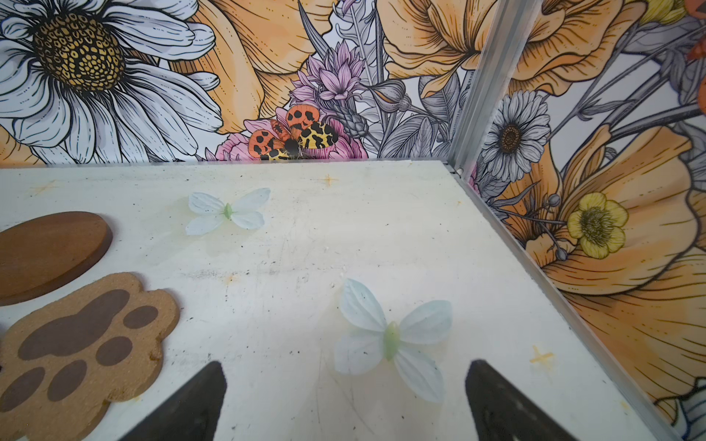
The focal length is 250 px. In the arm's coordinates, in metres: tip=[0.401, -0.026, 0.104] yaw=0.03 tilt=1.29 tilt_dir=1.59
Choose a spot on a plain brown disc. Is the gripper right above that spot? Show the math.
Plain brown disc: at (52, 247)
Where the gripper would land: (338, 435)
Offset right in the picture ≈ -0.287 m
Offset up in the picture ≈ 0.140 m
Picture right, in the arm's axes = (cos(yaw), sin(yaw)) = (cos(0.03), sin(0.03)) = (1.000, 0.030)
Picture up, in the arm's axes = (-sin(yaw), cos(yaw)) = (-0.030, 1.000)
Move = offset right × picture right + offset up × picture up = -0.287 × (1.000, 0.030) + 0.140 × (-0.030, 1.000) = (-0.291, 0.131) m
New position = tip + move = (0.401, -0.026) + (-0.291, 0.131) = (0.110, 0.105) m
Length of the move = √((-0.291)² + 0.131²) = 0.319 m
Lined up (within 0.02 m)? 0.319 ≥ 0.02, so no
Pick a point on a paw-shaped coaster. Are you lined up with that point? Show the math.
Paw-shaped coaster: at (79, 352)
Where the gripper would land: (338, 435)
Offset right in the picture ≈ -0.192 m
Offset up in the picture ≈ 0.045 m
Picture right, in the arm's axes = (cos(yaw), sin(yaw)) = (cos(0.03), sin(0.03)) = (1.000, 0.030)
Picture up, in the arm's axes = (-sin(yaw), cos(yaw)) = (-0.030, 1.000)
Move = offset right × picture right + offset up × picture up = -0.192 × (1.000, 0.030) + 0.045 × (-0.030, 1.000) = (-0.193, 0.039) m
New position = tip + move = (0.401, -0.026) + (-0.193, 0.039) = (0.208, 0.013) m
Length of the move = √((-0.193)² + 0.039²) = 0.197 m
Lined up (within 0.02 m)? 0.197 ≥ 0.02, so no
